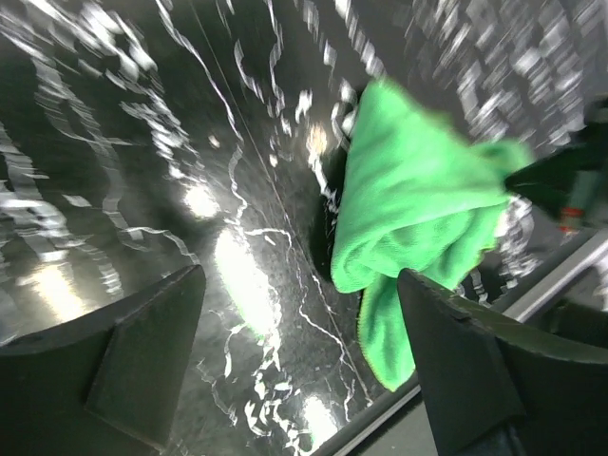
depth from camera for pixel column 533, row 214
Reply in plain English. The camera's distance to pixel column 533, row 214 comes out to 17.5 inches.
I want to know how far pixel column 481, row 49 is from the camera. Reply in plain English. Pixel column 481, row 49 is at a depth of 15.1 inches.
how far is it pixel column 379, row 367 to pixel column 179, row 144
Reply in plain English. As the crow flies, pixel column 379, row 367 to pixel column 179, row 144 is 10.5 inches.
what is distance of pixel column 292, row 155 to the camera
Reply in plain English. Pixel column 292, row 155 appears at a camera distance of 12.1 inches.
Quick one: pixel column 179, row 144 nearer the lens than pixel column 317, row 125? yes
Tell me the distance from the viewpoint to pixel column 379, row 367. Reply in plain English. From the viewpoint of this photo, pixel column 379, row 367 is 14.0 inches away.
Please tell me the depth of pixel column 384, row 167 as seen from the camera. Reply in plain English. Along the camera's viewing axis, pixel column 384, row 167 is 11.9 inches out.
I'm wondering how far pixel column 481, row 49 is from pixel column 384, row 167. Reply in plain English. Between pixel column 384, row 167 and pixel column 481, row 49, the distance is 7.9 inches.
